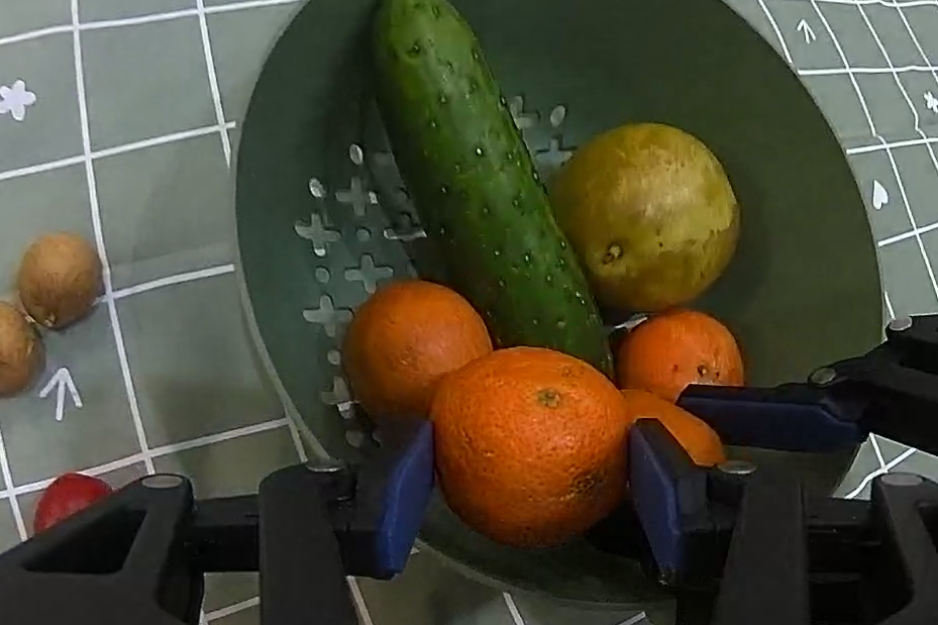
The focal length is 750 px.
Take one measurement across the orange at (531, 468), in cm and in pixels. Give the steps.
Real span: about 4.1 cm
Edges: (531, 347), (531, 547)
Span in the image = 547 - 347 = 200 px
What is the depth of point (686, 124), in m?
0.262
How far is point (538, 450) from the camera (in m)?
0.139
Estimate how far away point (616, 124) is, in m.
0.270
